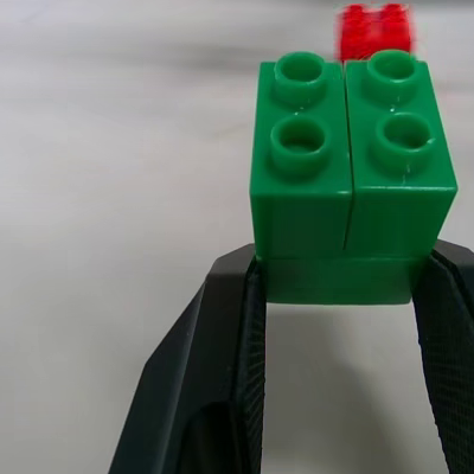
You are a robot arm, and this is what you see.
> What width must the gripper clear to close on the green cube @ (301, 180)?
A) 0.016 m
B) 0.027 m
A
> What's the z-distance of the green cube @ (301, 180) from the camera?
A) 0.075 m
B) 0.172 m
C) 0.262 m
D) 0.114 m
A
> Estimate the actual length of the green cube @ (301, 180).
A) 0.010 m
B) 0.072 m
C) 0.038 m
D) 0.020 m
C
